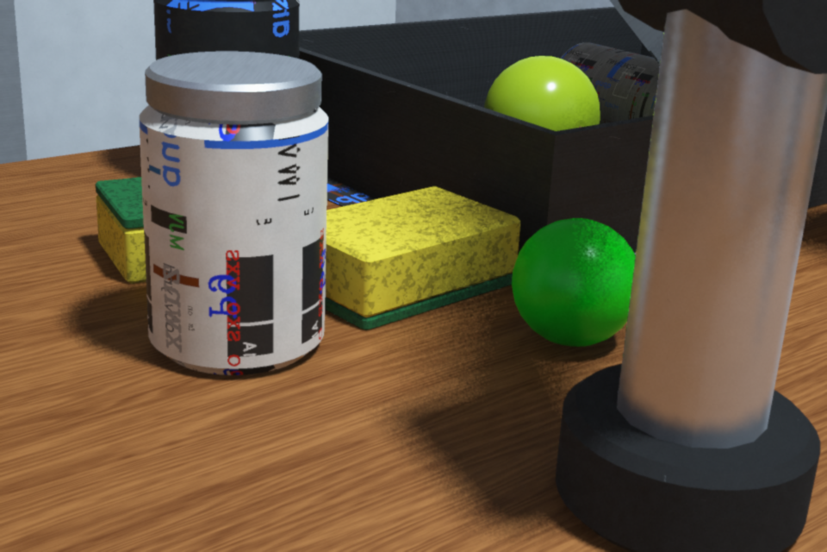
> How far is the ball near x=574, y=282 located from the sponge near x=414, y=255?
0.080 m
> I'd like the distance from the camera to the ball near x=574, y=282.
0.473 m
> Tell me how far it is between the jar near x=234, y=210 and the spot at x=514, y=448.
0.139 m
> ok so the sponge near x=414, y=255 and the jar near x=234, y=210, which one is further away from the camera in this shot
the sponge
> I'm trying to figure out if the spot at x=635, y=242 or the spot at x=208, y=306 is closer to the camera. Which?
the spot at x=208, y=306
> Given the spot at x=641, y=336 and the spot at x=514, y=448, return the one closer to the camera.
the spot at x=641, y=336
